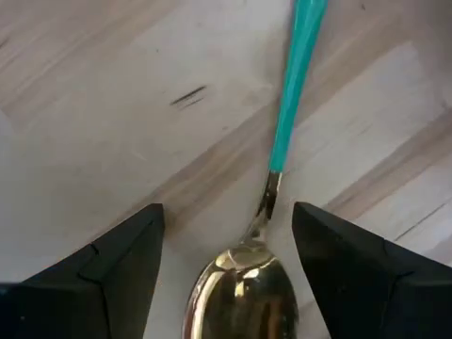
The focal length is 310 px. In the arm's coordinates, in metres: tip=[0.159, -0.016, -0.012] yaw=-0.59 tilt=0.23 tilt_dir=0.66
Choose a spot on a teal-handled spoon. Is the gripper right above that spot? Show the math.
Teal-handled spoon: pixel (267, 217)
Spot straight below the gripper: (233, 216)
Gap right in the picture: about 0.013 m
Gap up in the picture: about -0.001 m
Picture right, in the arm's axes = (cos(yaw), sin(yaw)) = (cos(-0.59), sin(-0.59)) = (0.831, -0.556)
Picture up, in the arm's axes = (-sin(yaw), cos(yaw)) = (0.556, 0.831)
Move = gap right * picture right + gap up * picture up = 0.013 * (0.831, -0.556) + (-0.001) * (0.556, 0.831) = (0.010, -0.008) m
Target = tip + move = (0.159, -0.016) + (0.010, -0.008) = (0.169, -0.024) m
Distance to move = sqrt(0.010^2 + (-0.008)^2) = 0.013 m
Lined up (within 0.02 m)? 0.013 < 0.02, so yes
